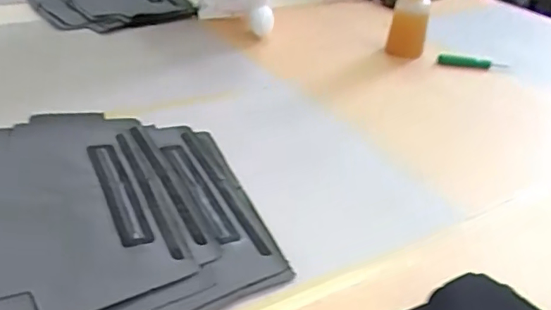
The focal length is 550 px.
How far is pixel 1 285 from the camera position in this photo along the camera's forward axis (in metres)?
0.41

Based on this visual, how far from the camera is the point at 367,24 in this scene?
39.45 inches

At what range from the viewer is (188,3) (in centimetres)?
100.5

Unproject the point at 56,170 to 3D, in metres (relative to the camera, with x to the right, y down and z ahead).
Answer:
(-0.218, 0.015, 0.543)

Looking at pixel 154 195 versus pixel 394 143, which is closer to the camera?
pixel 154 195

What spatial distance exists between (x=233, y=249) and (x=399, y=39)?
20.77 inches

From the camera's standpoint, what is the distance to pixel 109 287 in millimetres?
418

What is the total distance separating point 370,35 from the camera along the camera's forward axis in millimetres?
1000

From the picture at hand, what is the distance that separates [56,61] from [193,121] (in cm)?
30.6

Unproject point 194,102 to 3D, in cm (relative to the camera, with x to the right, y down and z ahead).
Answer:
(-9.9, -6.5, 67.1)

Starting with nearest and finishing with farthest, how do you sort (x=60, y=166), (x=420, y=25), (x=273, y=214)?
(x=60, y=166) < (x=273, y=214) < (x=420, y=25)

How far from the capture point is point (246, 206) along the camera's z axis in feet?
1.75

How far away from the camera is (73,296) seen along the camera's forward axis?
409 millimetres

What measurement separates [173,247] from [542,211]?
37.1cm

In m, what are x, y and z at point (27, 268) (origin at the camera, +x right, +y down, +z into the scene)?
(-0.194, 0.089, 0.427)

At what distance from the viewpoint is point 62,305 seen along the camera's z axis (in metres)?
0.40

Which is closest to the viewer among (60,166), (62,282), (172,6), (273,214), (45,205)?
(62,282)

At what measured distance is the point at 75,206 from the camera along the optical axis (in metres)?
0.50

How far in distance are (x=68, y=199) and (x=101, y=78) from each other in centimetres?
38.5

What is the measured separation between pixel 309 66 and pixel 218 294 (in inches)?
22.24

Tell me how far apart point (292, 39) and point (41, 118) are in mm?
445

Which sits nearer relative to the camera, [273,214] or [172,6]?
[273,214]

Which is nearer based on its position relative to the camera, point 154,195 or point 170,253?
point 170,253
